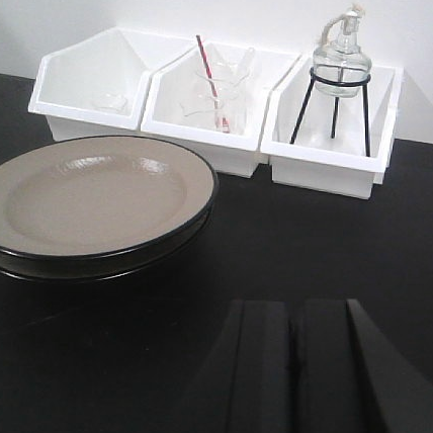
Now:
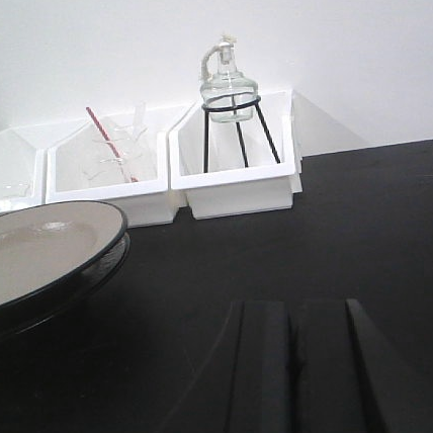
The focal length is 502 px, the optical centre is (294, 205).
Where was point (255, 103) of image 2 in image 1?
[363, 83]
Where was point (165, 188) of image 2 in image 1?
[254, 148]
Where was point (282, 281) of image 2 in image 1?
[344, 287]
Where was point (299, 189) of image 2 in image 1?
[380, 181]
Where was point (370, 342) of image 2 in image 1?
on the gripper
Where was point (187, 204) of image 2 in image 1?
[268, 163]
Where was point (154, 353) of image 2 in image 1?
[215, 326]
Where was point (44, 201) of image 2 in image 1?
[139, 126]
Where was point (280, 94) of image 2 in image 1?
[390, 70]
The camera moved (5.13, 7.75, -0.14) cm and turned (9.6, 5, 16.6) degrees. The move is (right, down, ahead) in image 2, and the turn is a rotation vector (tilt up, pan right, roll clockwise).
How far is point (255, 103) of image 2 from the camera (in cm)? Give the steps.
In image 1: (363, 83)
Lens distortion: small
Without the rotation = (363, 83) rotated by (-9.6, -5, -16.6) degrees = (293, 161)
Shift in y = 161 - 103 = 58 px
Pixels from centre = 161 - 205 = -44 px
Depth = (focal length * move down - pixels from centre * move ahead) / shift = (502 * 7.75 - (-44) * (-0.14)) / 58 = (3890.5 - 6.16) / 58 = 3884.34 / 58 = 67.0 cm
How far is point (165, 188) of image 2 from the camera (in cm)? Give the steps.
In image 1: (254, 148)
Lens distortion: small
Without the rotation = (254, 148) rotated by (-9.6, -5, -16.6) degrees = (208, 251)
Shift in y = 251 - 188 = 63 px
Pixels from centre = 251 - 205 = 46 px
Depth = (focal length * move down - pixels from centre * move ahead) / shift = (502 * 7.75 - 46 * (-0.14)) / 63 = (3890.5 - (-6.44)) / 63 = 3896.94 / 63 = 61.9 cm
